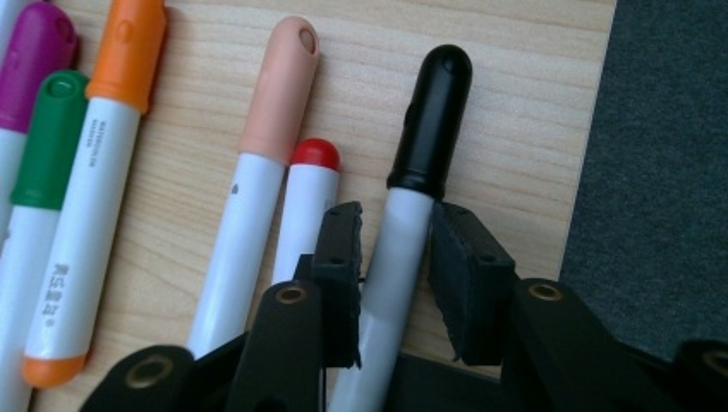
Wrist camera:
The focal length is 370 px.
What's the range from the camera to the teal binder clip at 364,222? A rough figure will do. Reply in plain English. I'd need a view that shows the teal binder clip, and this one doesn't.
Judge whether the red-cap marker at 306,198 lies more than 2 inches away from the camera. yes
